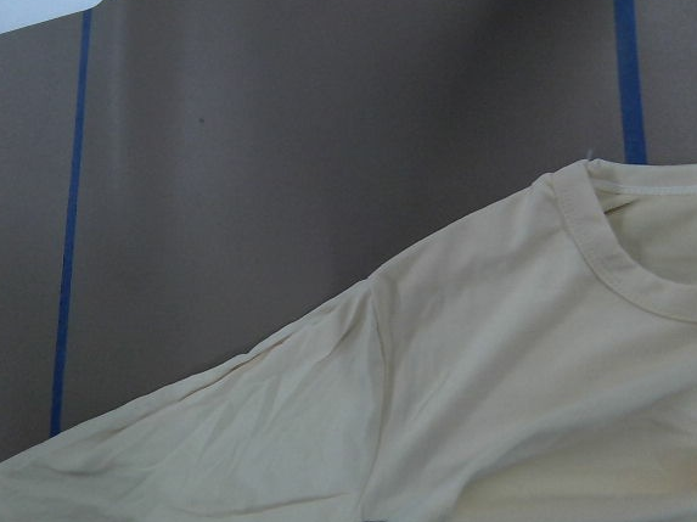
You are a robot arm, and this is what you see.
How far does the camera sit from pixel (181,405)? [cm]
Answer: 37.7 centimeters
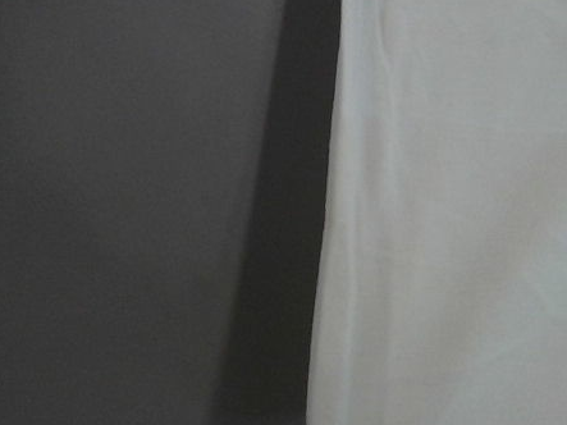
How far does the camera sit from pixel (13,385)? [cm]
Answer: 18.7 centimeters
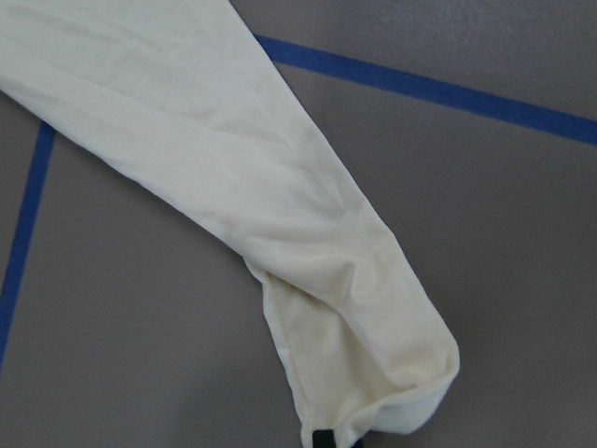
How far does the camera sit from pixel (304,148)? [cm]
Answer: 19.9 centimeters
